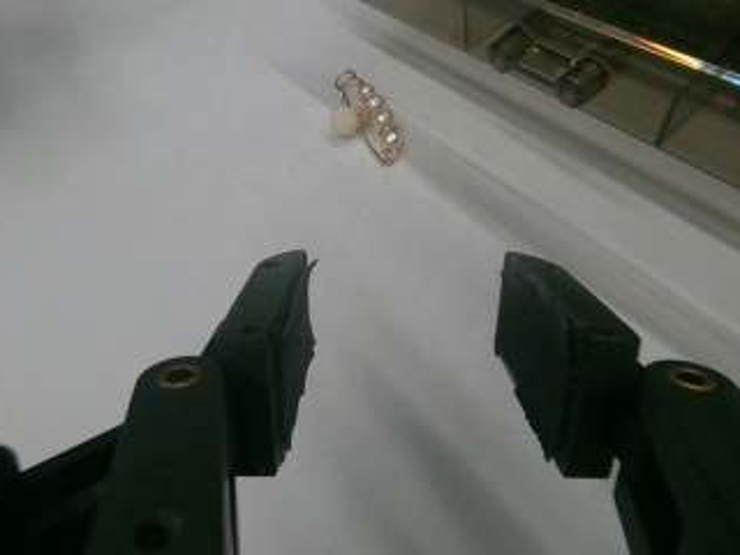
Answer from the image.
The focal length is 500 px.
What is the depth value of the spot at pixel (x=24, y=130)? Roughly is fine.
about 0.24m
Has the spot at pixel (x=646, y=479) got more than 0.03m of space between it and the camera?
yes
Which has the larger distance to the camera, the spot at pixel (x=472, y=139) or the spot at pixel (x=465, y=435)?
the spot at pixel (x=472, y=139)
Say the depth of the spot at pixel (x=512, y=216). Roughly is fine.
about 0.17m
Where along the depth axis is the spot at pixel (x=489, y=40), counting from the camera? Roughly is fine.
about 0.16m
